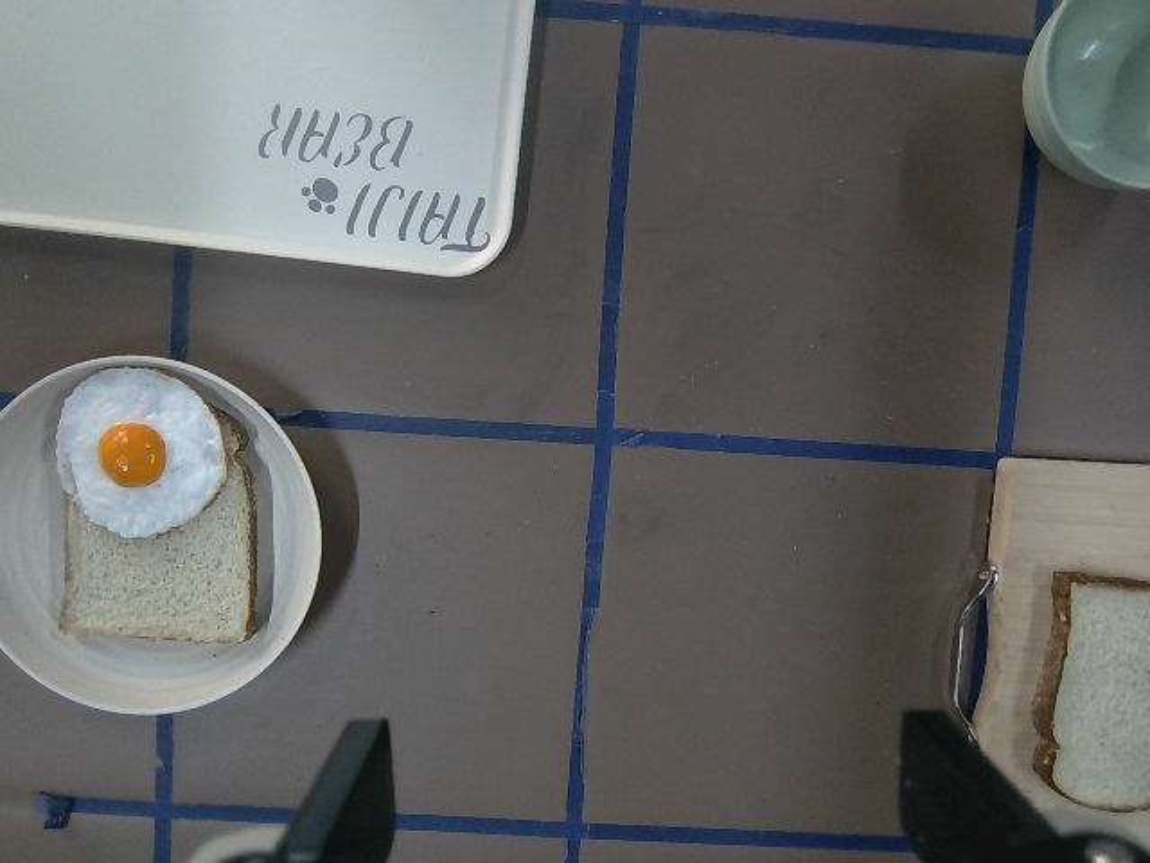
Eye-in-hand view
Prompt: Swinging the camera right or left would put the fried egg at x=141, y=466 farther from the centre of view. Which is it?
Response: Right.

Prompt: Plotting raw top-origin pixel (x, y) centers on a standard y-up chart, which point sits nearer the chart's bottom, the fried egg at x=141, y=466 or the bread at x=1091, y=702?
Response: The fried egg.

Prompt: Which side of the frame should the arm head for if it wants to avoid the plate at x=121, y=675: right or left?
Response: Right.

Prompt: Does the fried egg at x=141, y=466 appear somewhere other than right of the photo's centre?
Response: Yes.

